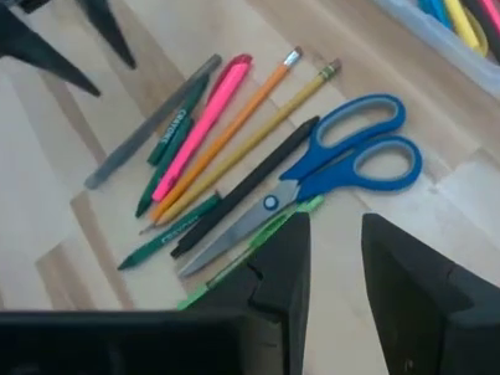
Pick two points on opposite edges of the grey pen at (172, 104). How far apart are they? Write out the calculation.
Physical span ≈ 15.3 cm
Edge pixels: (87, 187), (221, 58)
Span in pixels = √((221 - 87)² + (187 - 58)²) = 186 px
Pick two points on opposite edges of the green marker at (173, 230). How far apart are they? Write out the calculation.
Physical span ≈ 8.9 cm
Edge pixels: (119, 270), (220, 197)
Span in pixels = √((220 - 119)² + (270 - 197)²) = 125 px
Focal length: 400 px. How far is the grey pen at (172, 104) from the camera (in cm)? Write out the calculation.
Distance from the camera = focal length · physical span / span in pixels = 400 · 15.3 / 186 = 32.9 cm
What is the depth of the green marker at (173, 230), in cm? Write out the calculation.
Distance from the camera = focal length · physical span / span in pixels = 400 · 8.9 / 125 = 28.5 cm
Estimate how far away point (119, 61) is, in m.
0.369
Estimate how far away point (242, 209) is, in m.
0.291
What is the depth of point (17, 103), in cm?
37.3
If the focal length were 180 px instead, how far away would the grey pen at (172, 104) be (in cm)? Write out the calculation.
Distance from the camera = focal length · physical span / span in pixels = 180 · 15.3 / 186 = 14.8 cm
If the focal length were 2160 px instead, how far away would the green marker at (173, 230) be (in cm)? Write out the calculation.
Distance from the camera = focal length · physical span / span in pixels = 2160 · 8.9 / 125 = 153.8 cm
